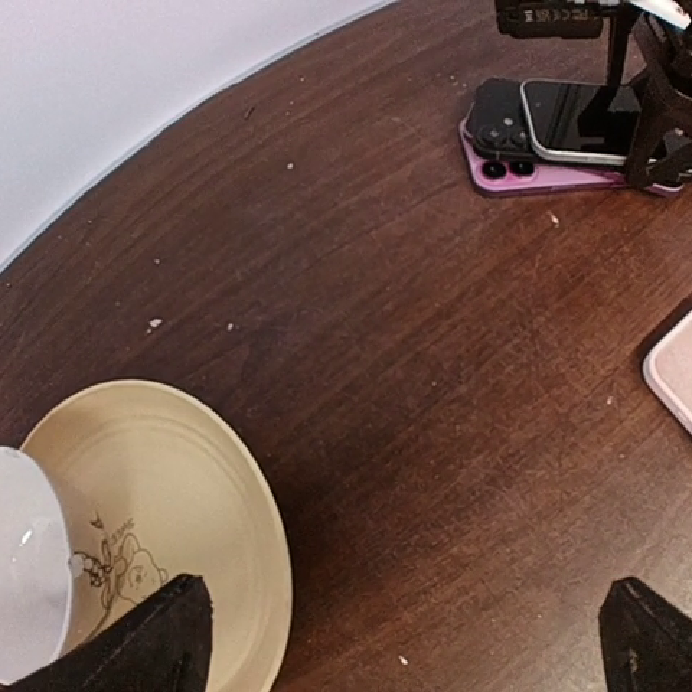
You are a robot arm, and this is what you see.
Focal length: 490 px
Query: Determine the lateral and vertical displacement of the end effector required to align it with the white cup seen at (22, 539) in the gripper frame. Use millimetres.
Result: Left 214 millimetres, down 87 millimetres
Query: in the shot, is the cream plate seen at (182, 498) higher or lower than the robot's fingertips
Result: Higher
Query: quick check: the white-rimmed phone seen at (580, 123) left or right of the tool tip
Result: Right
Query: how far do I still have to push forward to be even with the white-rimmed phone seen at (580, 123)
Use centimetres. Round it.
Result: 23 centimetres
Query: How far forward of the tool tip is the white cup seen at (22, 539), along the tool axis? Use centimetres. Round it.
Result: 8 centimetres
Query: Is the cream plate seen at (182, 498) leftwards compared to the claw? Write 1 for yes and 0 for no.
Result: 1
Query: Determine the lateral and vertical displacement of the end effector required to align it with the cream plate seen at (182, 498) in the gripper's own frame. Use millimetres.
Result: Left 116 millimetres, down 72 millimetres
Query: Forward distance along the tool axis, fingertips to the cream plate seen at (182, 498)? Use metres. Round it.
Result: 0.11 metres
